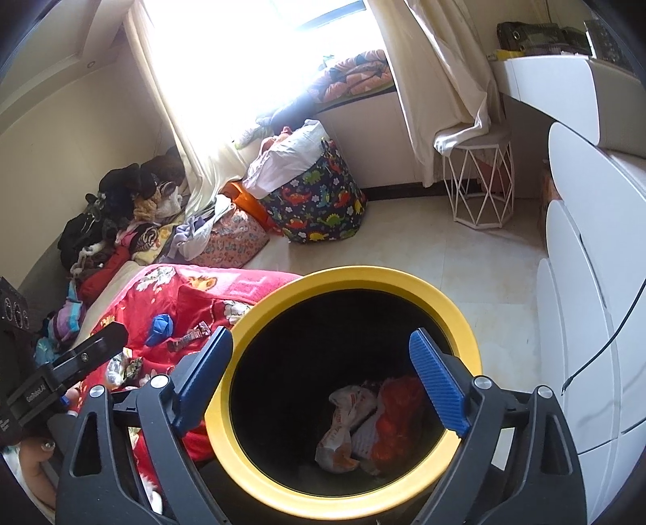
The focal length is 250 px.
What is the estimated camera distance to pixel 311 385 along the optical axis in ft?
1.22

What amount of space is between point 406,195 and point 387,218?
222 mm

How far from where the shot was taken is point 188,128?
142.5cm

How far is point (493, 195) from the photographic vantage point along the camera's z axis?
0.97 metres

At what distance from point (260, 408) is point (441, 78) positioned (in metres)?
1.21

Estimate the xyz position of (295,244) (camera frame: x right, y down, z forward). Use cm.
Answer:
(-16.1, -12.3, 151.3)

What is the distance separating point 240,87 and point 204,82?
31.9 centimetres

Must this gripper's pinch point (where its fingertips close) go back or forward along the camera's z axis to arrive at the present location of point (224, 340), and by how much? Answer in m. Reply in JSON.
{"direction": "back", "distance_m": 0.025}

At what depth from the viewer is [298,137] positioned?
42.55 inches

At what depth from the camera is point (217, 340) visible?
0.10 m

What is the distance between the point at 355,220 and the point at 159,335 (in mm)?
1141

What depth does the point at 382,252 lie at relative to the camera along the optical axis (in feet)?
3.78

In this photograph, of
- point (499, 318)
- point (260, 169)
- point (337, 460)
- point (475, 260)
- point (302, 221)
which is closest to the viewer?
point (337, 460)

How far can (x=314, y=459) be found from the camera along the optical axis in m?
0.29

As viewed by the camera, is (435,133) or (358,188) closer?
(435,133)

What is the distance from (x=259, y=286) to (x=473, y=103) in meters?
1.00

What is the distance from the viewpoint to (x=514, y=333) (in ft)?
1.91

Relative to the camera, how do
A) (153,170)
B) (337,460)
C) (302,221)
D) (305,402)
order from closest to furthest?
(337,460), (305,402), (302,221), (153,170)

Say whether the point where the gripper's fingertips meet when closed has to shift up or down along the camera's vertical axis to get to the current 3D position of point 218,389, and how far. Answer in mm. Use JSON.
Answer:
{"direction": "down", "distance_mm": 96}

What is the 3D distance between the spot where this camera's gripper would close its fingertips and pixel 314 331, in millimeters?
204

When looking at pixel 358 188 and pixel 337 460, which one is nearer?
pixel 337 460

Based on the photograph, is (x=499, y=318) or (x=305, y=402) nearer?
(x=305, y=402)

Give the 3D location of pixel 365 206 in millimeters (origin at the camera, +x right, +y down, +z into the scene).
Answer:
(260, -348, 1435)

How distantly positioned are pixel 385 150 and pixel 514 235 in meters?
0.82

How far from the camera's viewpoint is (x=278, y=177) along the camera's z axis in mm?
1106

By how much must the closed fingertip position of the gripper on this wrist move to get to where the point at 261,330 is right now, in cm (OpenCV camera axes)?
(-7.4, 4.4, 16.0)

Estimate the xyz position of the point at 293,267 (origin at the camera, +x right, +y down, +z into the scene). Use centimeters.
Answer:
(-15.0, 1.4, 133.8)
